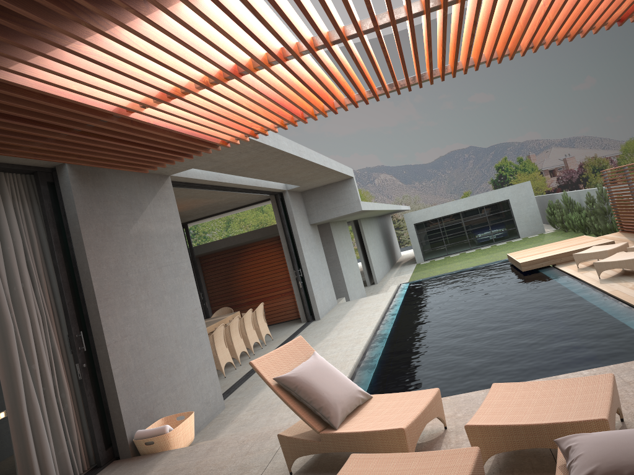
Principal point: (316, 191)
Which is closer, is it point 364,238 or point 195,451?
point 195,451

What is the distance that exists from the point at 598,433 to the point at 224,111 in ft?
11.5

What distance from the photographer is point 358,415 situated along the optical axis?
3.94m

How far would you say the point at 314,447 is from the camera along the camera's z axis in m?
3.77

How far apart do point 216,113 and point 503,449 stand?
314 centimetres

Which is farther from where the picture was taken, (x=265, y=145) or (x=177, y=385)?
(x=265, y=145)

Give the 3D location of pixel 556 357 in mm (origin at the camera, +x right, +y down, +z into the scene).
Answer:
(2583, 1791, 5890)

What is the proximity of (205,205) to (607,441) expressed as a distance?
10.6 m

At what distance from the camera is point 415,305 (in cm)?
1168

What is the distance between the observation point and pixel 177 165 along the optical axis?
7119 millimetres

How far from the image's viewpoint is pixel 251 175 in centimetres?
969

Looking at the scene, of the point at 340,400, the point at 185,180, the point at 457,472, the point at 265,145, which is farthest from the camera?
the point at 185,180

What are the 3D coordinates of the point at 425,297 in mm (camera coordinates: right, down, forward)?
(2459, 2419, 12453)

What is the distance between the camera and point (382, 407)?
156 inches

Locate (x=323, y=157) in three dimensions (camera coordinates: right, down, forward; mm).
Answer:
(132, -697, 11125)

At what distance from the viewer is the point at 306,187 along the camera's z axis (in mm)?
14075

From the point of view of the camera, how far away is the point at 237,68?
12.4ft

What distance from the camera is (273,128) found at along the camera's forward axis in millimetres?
5644

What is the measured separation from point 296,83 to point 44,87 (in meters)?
2.00

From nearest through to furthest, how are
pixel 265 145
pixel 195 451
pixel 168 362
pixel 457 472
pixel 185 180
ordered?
pixel 457 472 < pixel 195 451 < pixel 168 362 < pixel 265 145 < pixel 185 180

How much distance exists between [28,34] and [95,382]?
13.2ft

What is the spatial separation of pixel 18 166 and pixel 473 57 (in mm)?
4440
